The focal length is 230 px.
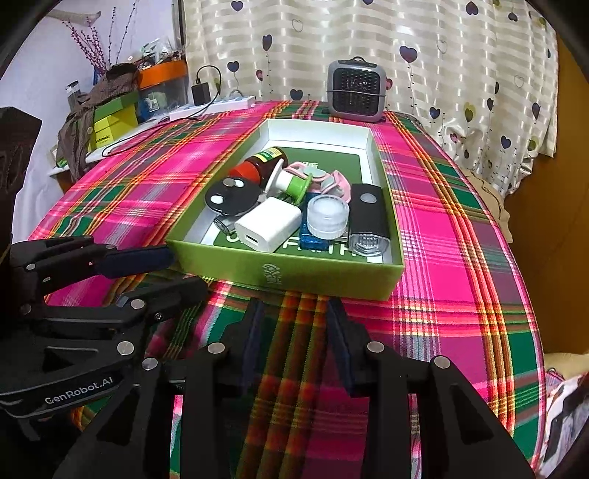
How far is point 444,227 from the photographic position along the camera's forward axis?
0.586 ft

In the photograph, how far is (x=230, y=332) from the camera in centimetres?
8.9

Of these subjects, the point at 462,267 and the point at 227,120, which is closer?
the point at 462,267

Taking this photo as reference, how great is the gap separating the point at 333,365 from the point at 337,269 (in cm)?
5.3

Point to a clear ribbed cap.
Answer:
(328,216)

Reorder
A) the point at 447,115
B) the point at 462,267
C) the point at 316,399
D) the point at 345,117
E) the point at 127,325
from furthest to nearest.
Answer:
the point at 447,115 → the point at 345,117 → the point at 462,267 → the point at 316,399 → the point at 127,325

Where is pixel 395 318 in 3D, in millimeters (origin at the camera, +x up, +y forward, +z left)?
(-44, 125, -64)

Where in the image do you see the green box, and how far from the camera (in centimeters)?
(287, 275), 12.9 centimeters

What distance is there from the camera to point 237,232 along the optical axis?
167 millimetres

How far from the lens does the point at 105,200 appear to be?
9.53 inches

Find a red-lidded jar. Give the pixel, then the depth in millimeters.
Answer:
(258,166), 199 millimeters

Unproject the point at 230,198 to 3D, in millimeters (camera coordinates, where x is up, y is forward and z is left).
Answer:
(39, 172, 50)

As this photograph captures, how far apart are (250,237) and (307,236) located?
4.0 centimetres

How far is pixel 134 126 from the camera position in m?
0.573

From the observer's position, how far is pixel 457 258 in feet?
0.505

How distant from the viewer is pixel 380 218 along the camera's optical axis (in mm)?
152

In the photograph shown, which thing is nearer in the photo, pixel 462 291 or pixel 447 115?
pixel 462 291

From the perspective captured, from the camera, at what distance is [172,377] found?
0.204 ft

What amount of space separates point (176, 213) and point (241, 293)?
0.401ft

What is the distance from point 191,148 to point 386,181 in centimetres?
31.2
